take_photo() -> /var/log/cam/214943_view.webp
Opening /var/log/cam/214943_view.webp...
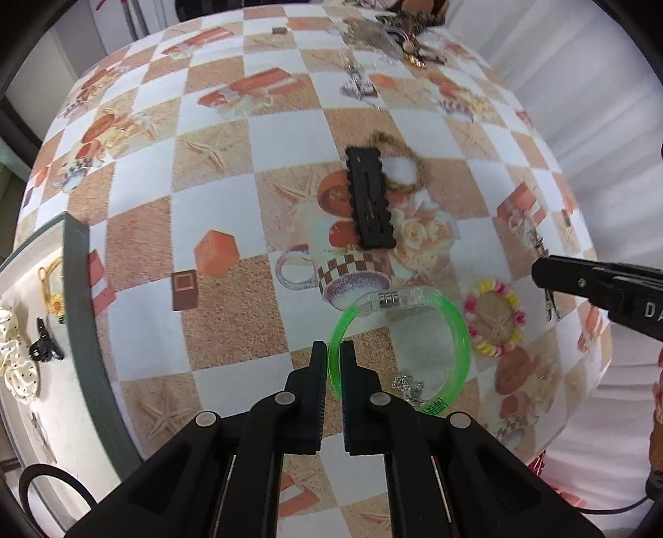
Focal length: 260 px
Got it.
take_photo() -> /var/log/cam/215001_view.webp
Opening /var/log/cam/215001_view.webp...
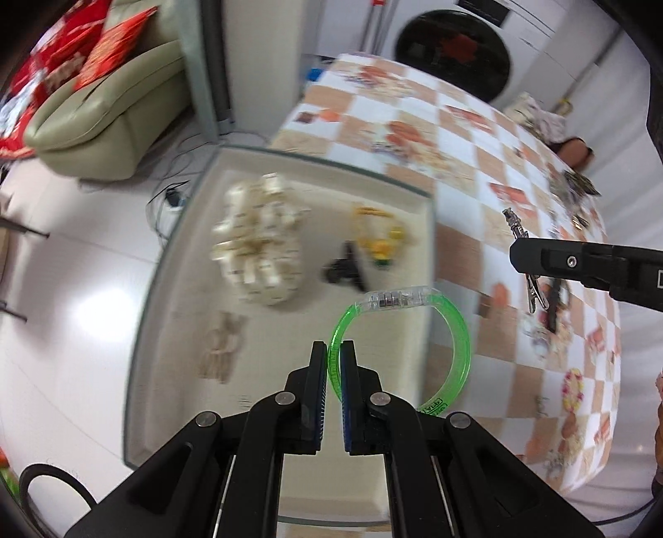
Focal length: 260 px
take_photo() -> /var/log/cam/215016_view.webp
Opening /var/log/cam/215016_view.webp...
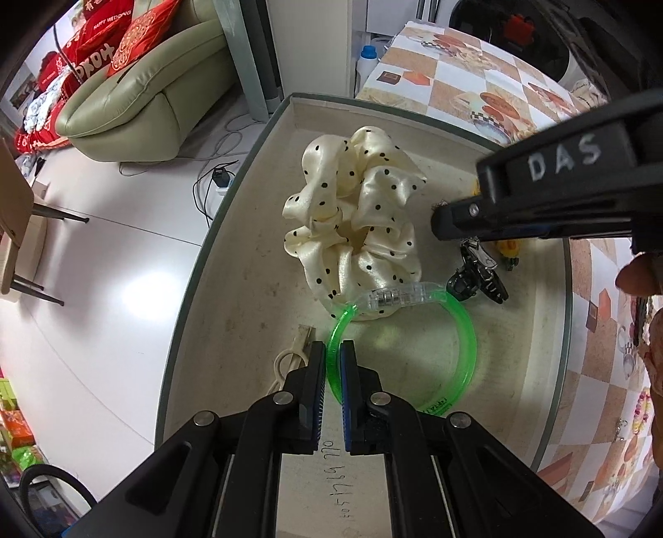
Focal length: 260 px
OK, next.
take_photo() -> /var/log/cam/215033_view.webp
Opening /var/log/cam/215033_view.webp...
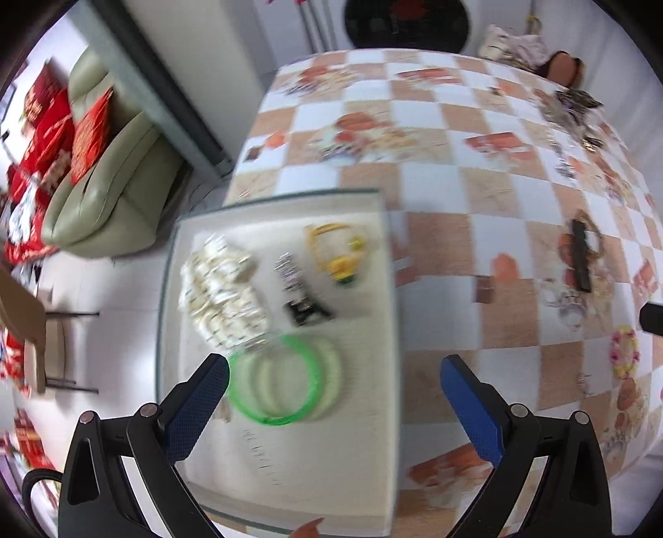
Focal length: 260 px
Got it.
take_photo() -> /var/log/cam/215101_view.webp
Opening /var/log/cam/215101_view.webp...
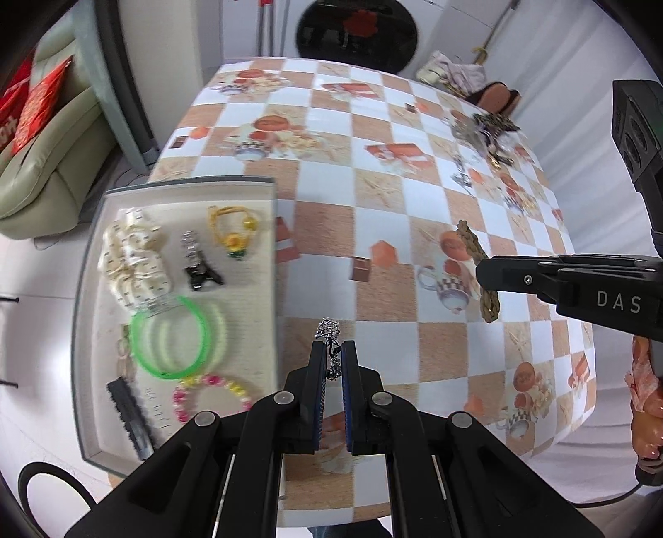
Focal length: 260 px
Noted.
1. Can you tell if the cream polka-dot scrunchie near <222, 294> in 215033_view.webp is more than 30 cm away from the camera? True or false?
False
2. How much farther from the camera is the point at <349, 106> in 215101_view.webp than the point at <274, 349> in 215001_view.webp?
16.0 cm
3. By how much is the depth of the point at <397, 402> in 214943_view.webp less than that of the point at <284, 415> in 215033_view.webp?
11.8 cm
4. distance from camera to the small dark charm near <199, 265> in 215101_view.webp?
20.2 cm
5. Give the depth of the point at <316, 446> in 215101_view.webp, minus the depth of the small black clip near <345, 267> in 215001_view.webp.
-13.1 cm
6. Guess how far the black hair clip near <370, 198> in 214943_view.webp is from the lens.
17.3 cm
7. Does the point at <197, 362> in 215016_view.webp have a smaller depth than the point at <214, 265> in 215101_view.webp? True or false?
True
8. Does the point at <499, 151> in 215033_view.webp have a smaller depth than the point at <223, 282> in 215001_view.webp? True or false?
False
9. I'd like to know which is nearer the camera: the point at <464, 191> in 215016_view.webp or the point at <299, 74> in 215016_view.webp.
The point at <464, 191> in 215016_view.webp
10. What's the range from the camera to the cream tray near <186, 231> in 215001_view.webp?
18.6 cm
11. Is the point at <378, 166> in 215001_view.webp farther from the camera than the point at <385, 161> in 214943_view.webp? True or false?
True
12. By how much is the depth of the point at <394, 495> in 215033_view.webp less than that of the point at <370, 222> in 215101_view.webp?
14.4 cm
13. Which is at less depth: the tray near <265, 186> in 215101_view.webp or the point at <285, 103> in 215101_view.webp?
The tray near <265, 186> in 215101_view.webp
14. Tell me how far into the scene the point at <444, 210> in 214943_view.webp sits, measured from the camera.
19.2 cm
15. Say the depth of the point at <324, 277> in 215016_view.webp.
12.1 cm
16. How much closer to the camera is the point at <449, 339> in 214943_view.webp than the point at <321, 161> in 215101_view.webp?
12.4 cm
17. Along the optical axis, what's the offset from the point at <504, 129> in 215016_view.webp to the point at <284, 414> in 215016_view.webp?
-11.3 cm
